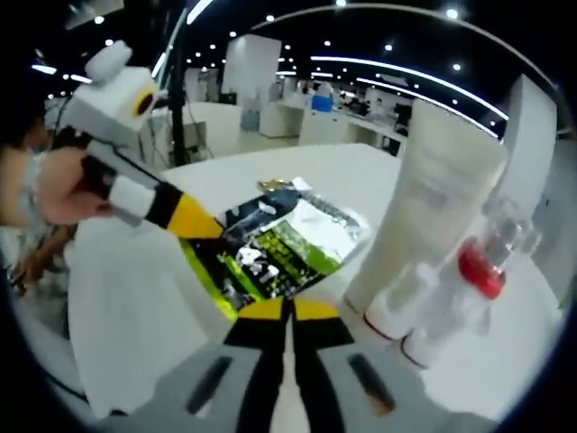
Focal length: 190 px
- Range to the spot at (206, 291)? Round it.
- About 17cm.
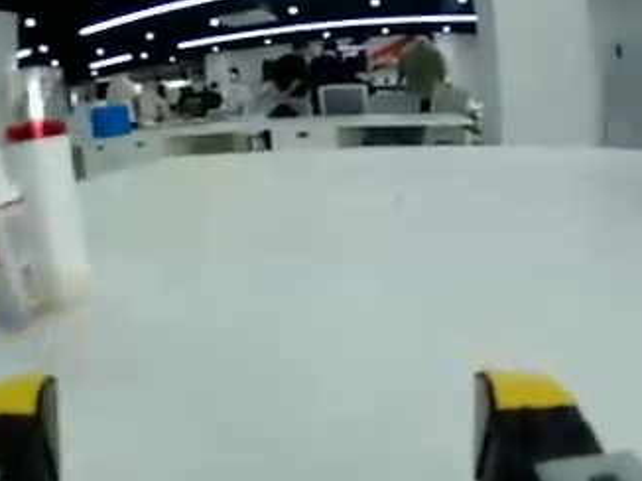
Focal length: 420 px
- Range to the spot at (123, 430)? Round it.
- About 15cm.
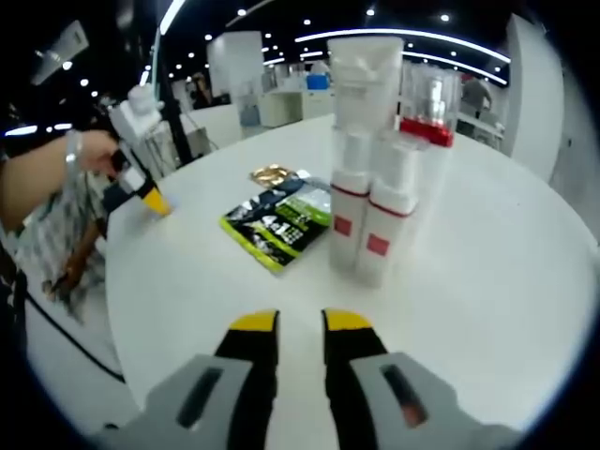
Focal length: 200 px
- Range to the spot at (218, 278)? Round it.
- About 18cm.
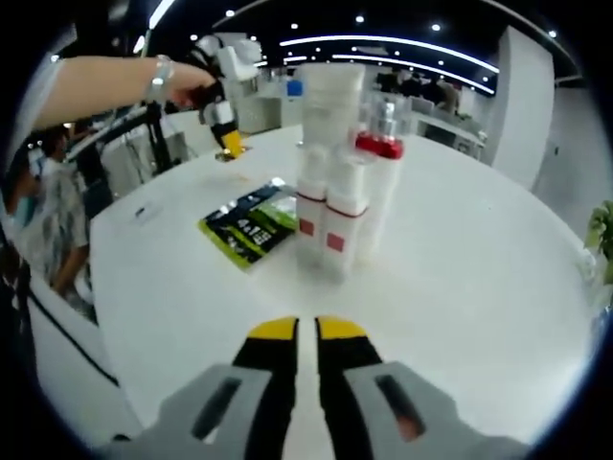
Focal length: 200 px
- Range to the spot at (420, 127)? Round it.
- About 176cm.
